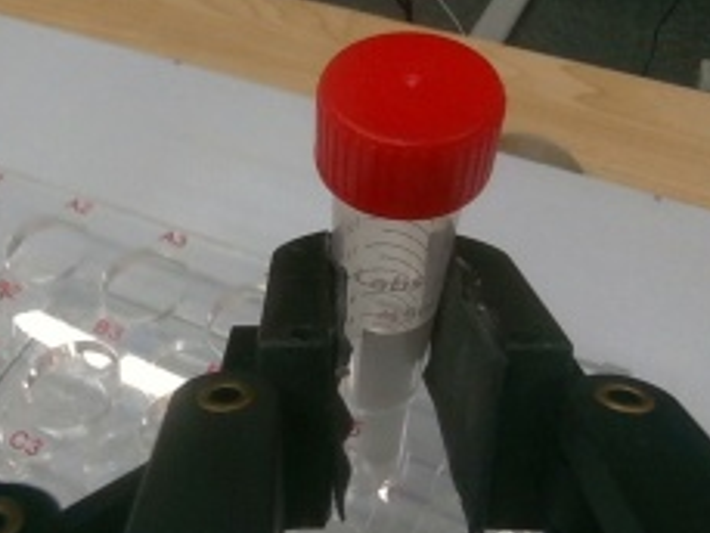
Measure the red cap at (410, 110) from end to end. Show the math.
Real size ~ 1.7 cm
Endpoints: (410, 32), (410, 218)
Size in pixels = 218 - 32 = 186 px
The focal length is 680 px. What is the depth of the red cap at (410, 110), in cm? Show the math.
Distance = focal length * real size / size in pixels = 680 * 1.7 / 186 = 6.2 cm
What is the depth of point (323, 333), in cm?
7.6
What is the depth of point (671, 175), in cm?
27.2
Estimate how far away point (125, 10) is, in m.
0.36
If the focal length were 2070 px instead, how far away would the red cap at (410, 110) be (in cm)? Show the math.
Distance = focal length * real size / size in pixels = 2070 * 1.7 / 186 = 18.9 cm
